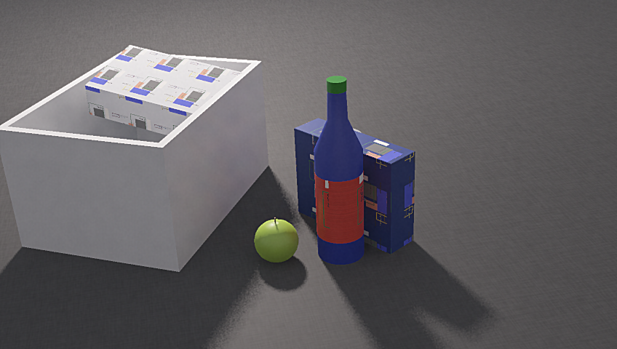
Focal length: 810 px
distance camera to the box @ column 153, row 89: 5 ft
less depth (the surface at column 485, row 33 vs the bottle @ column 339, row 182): the bottle @ column 339, row 182
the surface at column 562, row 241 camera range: 4 ft
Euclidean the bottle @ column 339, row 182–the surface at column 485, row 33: 4 ft
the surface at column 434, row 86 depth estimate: 7 ft
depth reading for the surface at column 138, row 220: 4 ft
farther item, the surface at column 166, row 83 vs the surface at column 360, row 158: the surface at column 166, row 83
